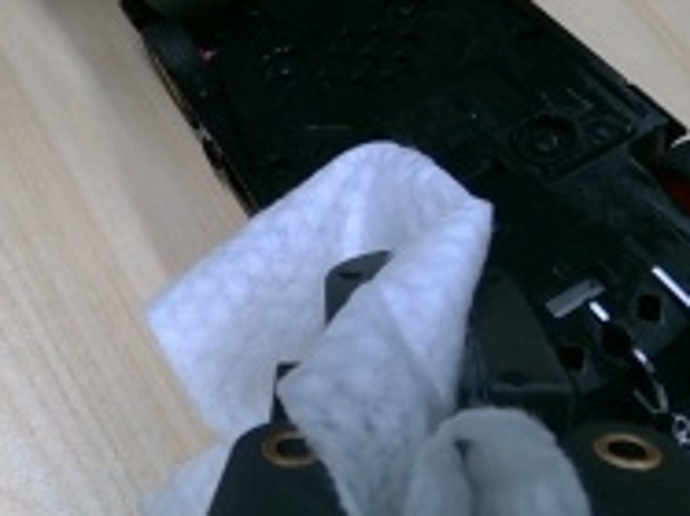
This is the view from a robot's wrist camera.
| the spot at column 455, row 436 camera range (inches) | 3 |
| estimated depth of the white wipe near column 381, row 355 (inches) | 3 |
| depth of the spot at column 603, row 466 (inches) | 3 |
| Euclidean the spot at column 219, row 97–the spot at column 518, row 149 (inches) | 2 |
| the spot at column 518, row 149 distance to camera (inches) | 5 |
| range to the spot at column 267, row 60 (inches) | 6 |
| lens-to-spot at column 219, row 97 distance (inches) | 6 |
